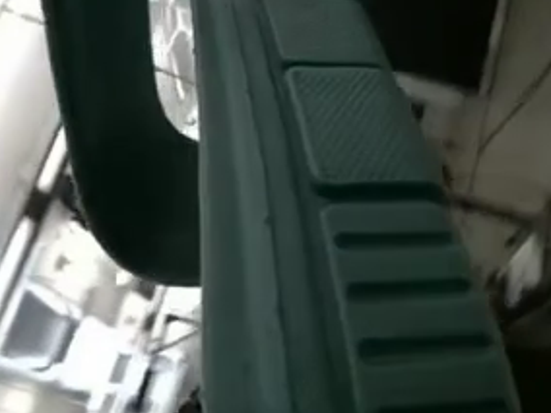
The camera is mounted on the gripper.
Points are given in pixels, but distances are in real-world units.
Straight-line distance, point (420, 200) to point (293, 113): 1.9 cm.
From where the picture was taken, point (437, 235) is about 7.1 cm away.
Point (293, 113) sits 7.9 cm from the camera.
